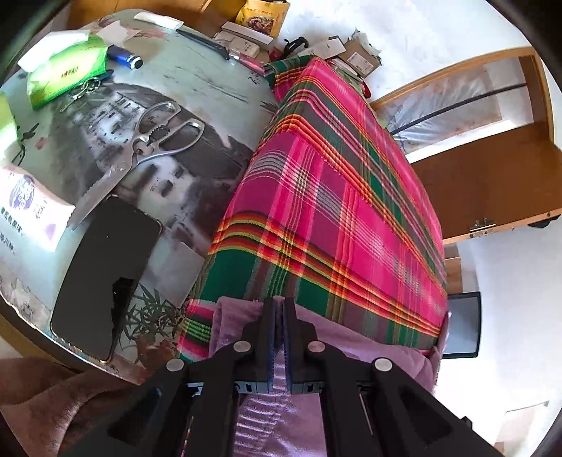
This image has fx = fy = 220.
### So is the purple garment near (267, 415) further from the camera than 0.053 m, would you say? Yes or no?
Yes.

### Depth reading at the black phone near (105, 274)? Roughly is fine.
0.16 m.

### What's the camera's distance to the plaid cloth near (334, 193)? Roughly is fine.
0.21 m.

### Is the printed tabletop near (197, 81) less than 0.12 m out from the lens? Yes or no?
No.

### Tell me how much more distant the point at (234, 122) is than the point at (352, 314). Roughly is fine.
0.10 m.

